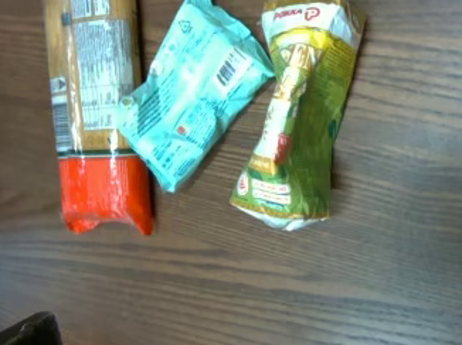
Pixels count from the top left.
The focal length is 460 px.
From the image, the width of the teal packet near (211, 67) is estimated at 2.8in.
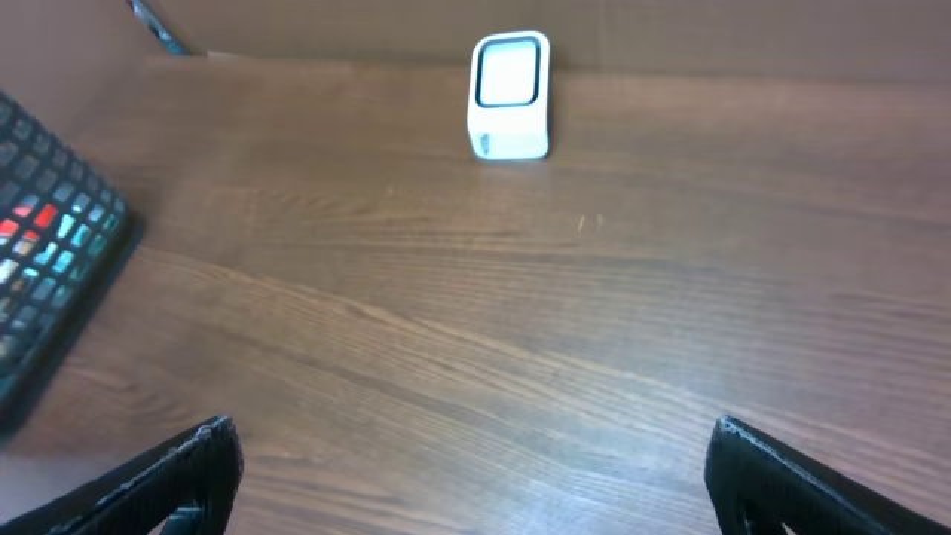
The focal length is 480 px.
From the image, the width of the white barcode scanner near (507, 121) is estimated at 3.4in.
